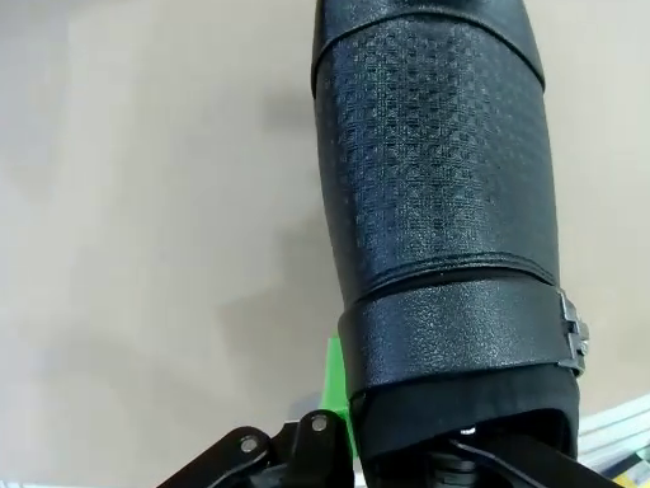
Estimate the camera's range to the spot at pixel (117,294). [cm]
23.0cm.
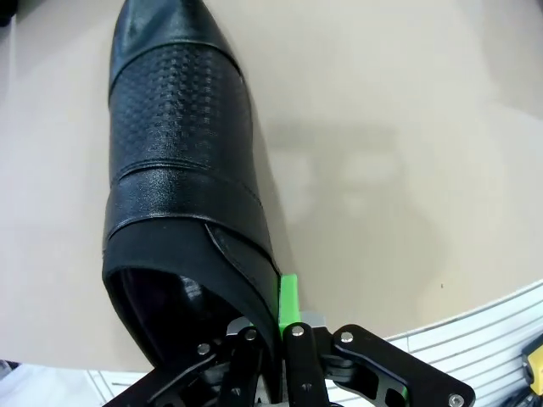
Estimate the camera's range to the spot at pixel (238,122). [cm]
14.1cm.
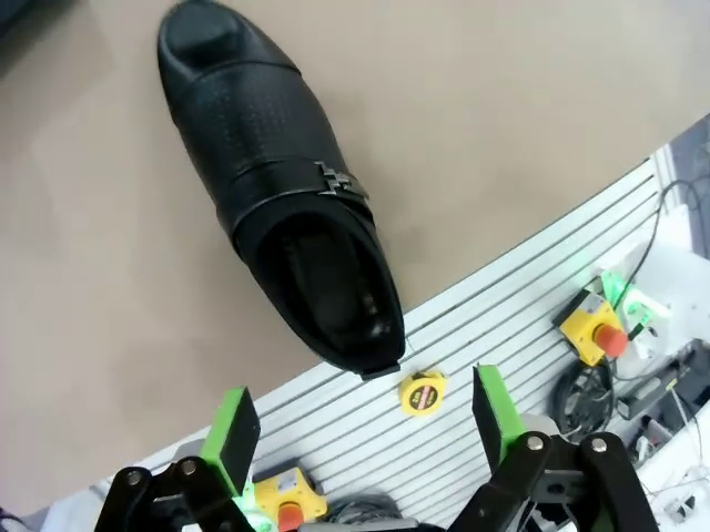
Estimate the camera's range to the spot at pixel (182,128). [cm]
22.1cm.
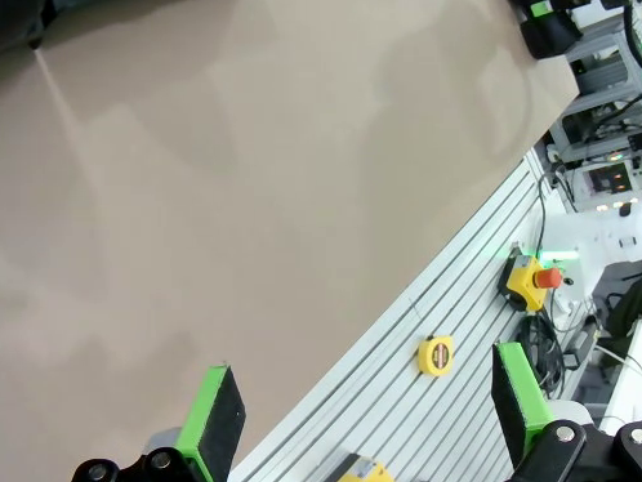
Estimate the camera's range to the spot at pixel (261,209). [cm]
39.9cm.
